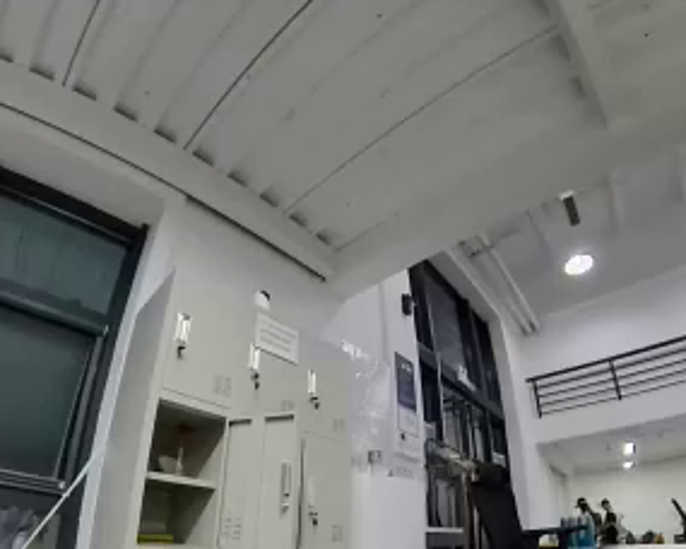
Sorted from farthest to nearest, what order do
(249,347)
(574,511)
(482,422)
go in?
(574,511)
(482,422)
(249,347)

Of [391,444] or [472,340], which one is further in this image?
[472,340]

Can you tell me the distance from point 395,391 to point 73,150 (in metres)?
2.700

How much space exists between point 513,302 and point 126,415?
285.72 inches

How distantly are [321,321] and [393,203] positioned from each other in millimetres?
904

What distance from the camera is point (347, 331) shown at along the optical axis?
2669mm

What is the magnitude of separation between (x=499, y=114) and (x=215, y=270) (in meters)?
1.705

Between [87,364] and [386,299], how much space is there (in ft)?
8.234

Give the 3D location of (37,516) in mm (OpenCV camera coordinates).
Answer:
(-1280, 932, 940)

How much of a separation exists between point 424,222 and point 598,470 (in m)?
7.032

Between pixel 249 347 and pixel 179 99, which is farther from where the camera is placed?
pixel 179 99

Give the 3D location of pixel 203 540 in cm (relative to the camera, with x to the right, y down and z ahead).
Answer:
(-42.6, 82.0, 86.6)

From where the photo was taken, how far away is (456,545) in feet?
6.586

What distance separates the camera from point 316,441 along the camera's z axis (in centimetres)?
132.2

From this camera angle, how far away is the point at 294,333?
1515 mm

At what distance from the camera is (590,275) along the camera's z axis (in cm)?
640.5

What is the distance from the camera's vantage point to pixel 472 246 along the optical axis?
19.536 feet

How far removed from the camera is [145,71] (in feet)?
5.430

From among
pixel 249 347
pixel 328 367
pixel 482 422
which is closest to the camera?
pixel 249 347

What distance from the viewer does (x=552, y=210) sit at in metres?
5.389

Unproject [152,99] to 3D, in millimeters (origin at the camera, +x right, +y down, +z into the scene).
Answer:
(-936, -978, 1787)

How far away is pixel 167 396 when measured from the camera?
3.086ft

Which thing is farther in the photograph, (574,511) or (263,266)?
(574,511)
